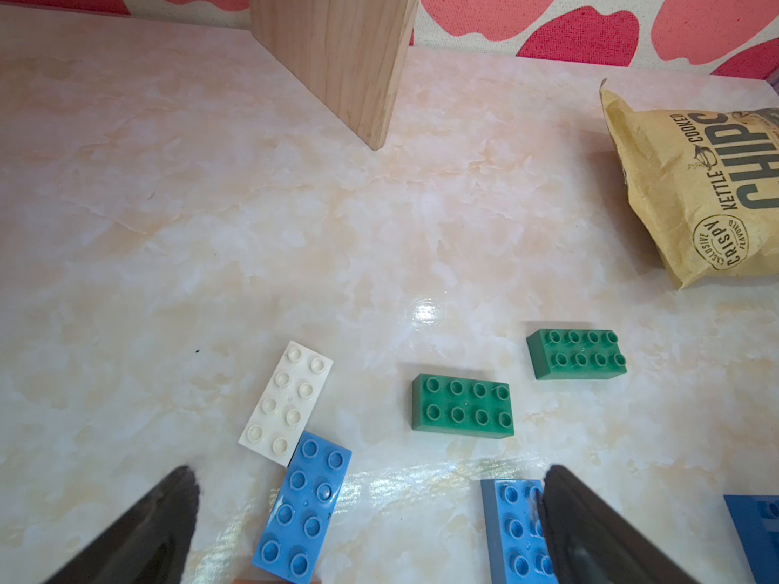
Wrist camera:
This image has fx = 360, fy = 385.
Is the green brick near (463, 406) positioned right of where the gripper is? (Y/N)
Answer: Y
Would you say the mid-blue brick near (301, 514) or the blue brick near (765, 516) is closer to the gripper's fingertips?
Answer: the mid-blue brick
Which direction on screen, down or up, brings the green brick near (463, 406) to the mid-blue brick near (301, 514)?
Answer: down
